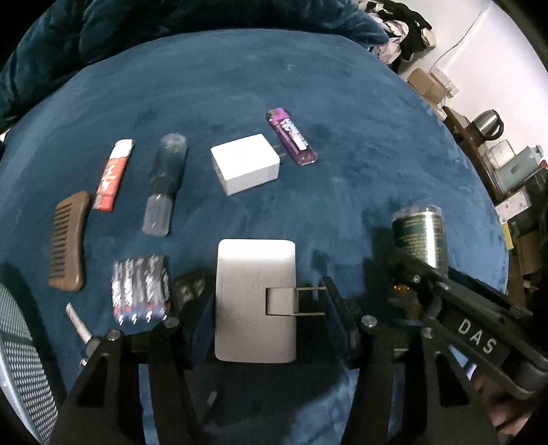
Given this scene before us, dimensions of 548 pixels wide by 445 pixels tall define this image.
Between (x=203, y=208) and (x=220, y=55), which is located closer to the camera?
(x=203, y=208)

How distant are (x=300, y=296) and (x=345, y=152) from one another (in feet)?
0.512

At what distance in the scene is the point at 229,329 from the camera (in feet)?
0.309

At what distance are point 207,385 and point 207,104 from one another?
27.3cm

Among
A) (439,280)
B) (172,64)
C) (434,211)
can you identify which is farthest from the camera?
(172,64)

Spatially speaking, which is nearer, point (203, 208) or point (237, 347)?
point (237, 347)

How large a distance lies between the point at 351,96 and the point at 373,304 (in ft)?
0.969

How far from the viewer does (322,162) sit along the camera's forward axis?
0.640 ft

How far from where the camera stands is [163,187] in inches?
5.75

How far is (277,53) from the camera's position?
29.3cm

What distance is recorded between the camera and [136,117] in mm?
187

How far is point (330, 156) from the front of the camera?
200 millimetres

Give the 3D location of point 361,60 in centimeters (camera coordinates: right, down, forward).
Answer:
(21.9, -41.6, 36.4)

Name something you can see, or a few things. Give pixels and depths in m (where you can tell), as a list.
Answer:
- white cube charger [245,164]: 0.153 m
- flat white power adapter [255,298]: 0.100 m
- kettle [486,123]

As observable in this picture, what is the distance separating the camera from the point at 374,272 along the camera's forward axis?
0.159m

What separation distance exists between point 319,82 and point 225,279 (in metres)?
0.314

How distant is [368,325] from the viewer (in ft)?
0.233

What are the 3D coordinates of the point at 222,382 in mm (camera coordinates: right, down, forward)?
(-35, 105, 113)
